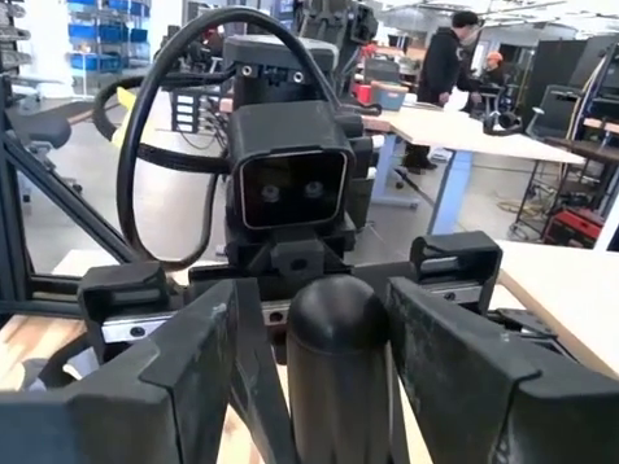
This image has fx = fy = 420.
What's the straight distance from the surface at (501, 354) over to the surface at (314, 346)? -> 44 mm
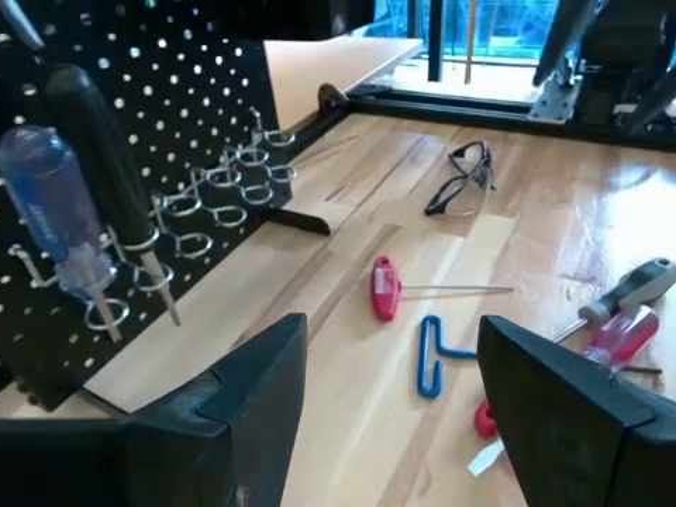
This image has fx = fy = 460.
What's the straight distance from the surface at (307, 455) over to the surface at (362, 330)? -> 114 mm
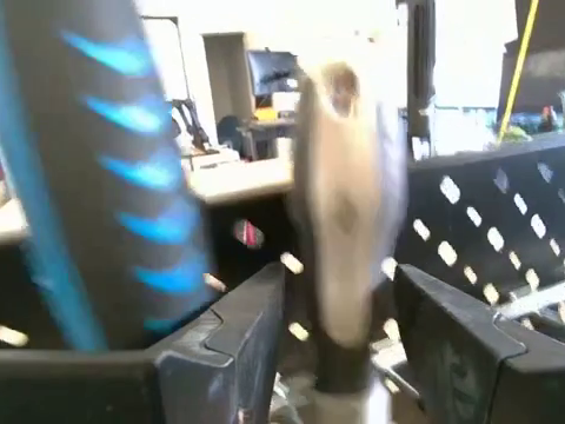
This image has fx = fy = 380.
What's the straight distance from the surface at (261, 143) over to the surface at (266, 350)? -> 3400 mm
